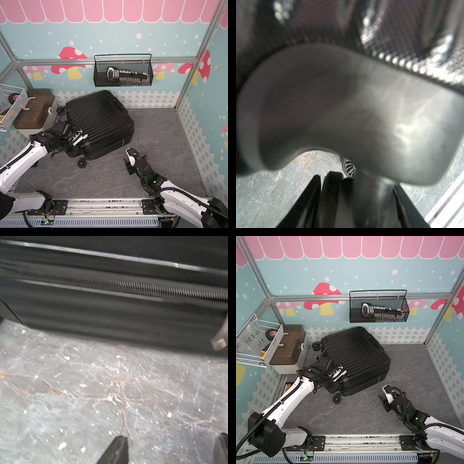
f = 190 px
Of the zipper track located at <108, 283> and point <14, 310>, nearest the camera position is the zipper track located at <108, 283>.
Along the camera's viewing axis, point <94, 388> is 22.9 cm out.
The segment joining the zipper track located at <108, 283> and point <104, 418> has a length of 12.5 cm.
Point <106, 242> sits 12.6 cm from the camera.
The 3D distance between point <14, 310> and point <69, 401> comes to 10.5 cm.
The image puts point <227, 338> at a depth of 15.0 cm.
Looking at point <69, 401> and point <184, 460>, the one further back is point <69, 401>.
